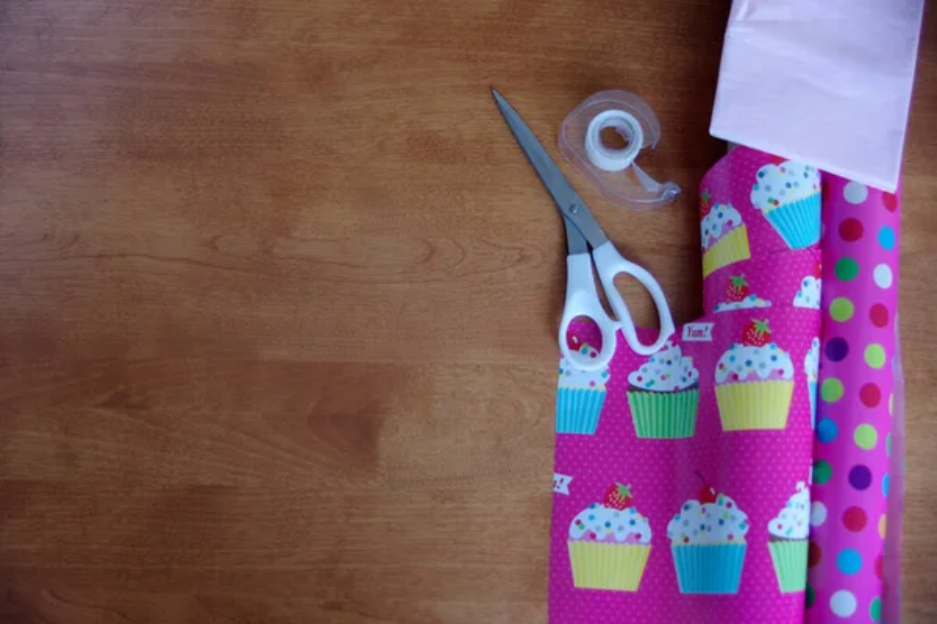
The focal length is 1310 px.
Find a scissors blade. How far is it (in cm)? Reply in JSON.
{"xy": [553, 178], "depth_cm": 85.3}
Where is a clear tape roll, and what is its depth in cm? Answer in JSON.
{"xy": [611, 159], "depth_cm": 84.6}
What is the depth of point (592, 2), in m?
0.882
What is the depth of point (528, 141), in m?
0.861
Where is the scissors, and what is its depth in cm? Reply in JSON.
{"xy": [583, 261], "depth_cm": 84.8}
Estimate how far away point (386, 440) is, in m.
0.851
